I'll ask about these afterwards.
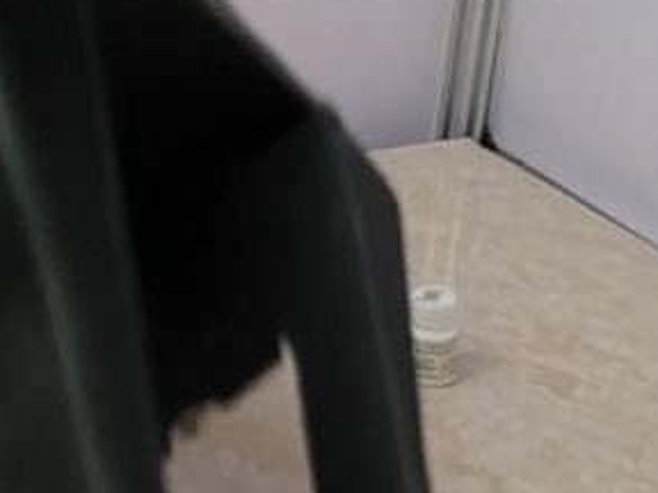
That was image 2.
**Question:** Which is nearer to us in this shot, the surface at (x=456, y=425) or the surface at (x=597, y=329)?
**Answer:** the surface at (x=456, y=425)

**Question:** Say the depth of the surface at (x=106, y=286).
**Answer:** 3.2 in

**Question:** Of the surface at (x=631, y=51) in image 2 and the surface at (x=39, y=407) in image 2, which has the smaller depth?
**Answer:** the surface at (x=39, y=407) in image 2

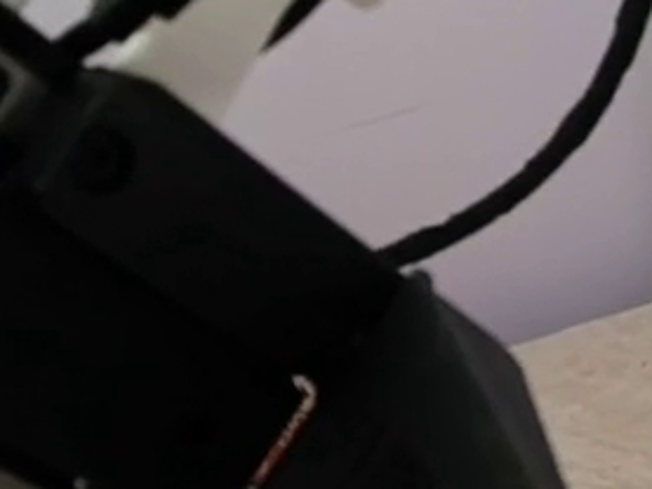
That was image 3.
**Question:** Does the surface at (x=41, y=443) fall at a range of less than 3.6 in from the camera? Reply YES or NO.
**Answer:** NO

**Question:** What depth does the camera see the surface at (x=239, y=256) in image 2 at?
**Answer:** 5.8 in

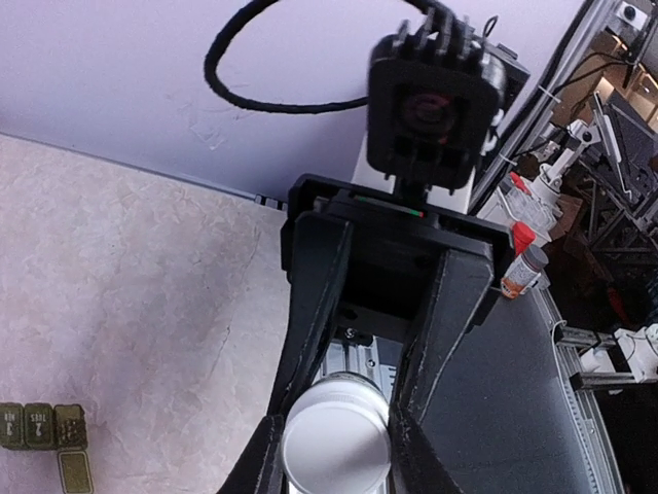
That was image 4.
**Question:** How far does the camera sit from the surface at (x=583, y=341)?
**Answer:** 25.0 in

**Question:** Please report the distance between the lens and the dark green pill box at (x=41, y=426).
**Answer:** 8.4 in

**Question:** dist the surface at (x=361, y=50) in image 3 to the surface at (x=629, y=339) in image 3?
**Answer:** 11.1 in

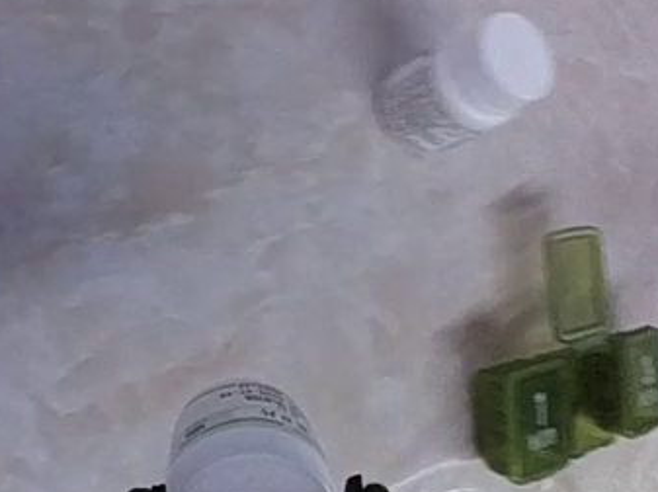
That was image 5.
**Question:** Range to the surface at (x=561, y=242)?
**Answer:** 9.5 in

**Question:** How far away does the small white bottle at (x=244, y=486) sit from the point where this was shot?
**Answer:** 3.5 in

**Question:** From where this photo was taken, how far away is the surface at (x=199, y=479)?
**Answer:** 3.6 in

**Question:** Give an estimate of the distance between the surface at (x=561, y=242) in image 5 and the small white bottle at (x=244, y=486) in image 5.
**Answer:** 7.2 in

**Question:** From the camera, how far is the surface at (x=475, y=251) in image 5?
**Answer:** 9.9 in

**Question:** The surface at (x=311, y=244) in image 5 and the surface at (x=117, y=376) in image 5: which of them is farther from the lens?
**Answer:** the surface at (x=311, y=244) in image 5

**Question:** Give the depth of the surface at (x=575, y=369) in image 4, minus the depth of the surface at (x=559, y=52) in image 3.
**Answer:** -12.1 in

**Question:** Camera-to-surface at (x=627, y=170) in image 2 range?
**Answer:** 35.4 in

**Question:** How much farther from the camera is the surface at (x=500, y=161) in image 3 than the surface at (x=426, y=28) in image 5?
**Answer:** 24.9 in

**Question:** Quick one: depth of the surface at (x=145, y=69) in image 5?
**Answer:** 8.2 in

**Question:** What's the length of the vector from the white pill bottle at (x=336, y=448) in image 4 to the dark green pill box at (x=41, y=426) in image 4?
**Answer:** 11.8 in

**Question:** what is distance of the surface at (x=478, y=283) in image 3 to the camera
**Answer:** 35.7 in

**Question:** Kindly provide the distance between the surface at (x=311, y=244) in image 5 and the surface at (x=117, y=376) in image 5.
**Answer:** 2.9 in

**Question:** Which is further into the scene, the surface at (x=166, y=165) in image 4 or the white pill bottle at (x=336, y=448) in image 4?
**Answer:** the surface at (x=166, y=165) in image 4

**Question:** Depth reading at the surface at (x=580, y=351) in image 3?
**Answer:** 33.0 in

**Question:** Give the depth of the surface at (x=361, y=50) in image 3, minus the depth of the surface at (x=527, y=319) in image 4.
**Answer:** 7.7 in

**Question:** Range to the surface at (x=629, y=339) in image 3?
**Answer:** 33.2 in

